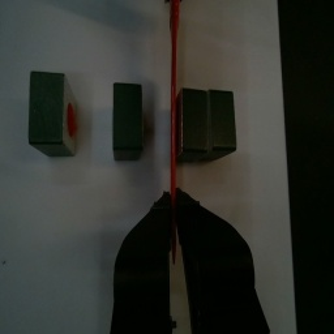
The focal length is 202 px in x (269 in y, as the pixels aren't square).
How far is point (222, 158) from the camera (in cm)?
16.1
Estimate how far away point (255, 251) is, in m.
0.156
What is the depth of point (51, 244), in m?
0.134
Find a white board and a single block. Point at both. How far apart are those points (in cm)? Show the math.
White board: at (93, 209), depth ≈ 14.1 cm
Single block: at (129, 120), depth ≈ 11.7 cm
Difference in the image plane ≈ 5.2 cm
Depth difference = 14.1 - 11.7 = 2.4 cm
Distance = √(difference in the image plane² + depth difference²) = √(5.2² + 2.4²) = 5.7 cm
